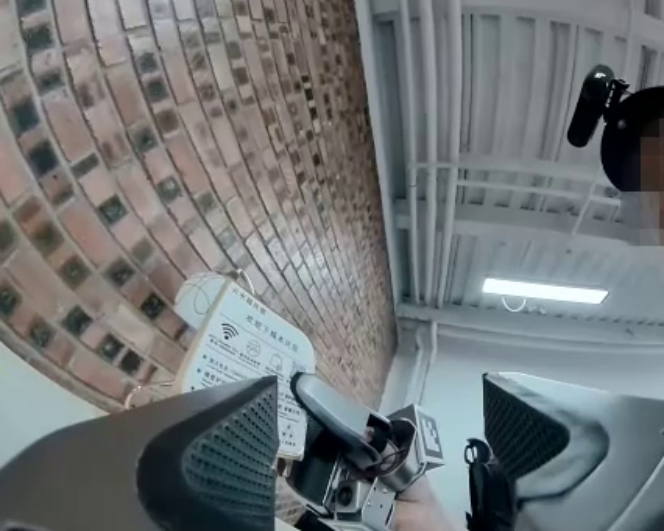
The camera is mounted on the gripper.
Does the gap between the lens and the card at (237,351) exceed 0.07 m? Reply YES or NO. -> YES
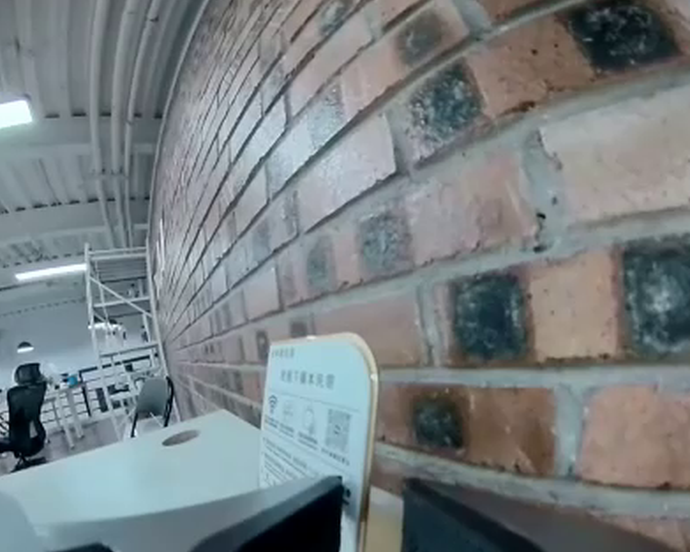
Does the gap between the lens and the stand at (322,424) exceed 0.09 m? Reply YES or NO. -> YES
